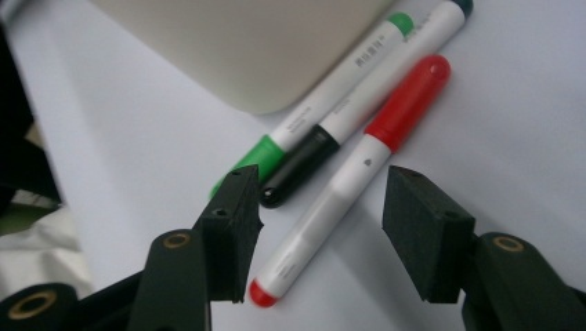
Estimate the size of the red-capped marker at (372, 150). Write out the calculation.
Physical size ~ 13.7 cm
Endpoints: (259, 304), (441, 58)
Apparent size = sqrt((441 - 259)**2 + (304 - 58)**2) = 306 px
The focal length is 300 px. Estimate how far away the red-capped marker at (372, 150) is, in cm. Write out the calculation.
Depth = focal length * physical size / apparent size = 300 * 13.7 / 306 = 13.4 cm
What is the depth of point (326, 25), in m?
0.131
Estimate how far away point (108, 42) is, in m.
0.265
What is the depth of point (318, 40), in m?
0.135
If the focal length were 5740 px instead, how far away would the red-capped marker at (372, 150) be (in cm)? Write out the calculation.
Depth = focal length * physical size / apparent size = 5740 * 13.7 / 306 = 257.0 cm
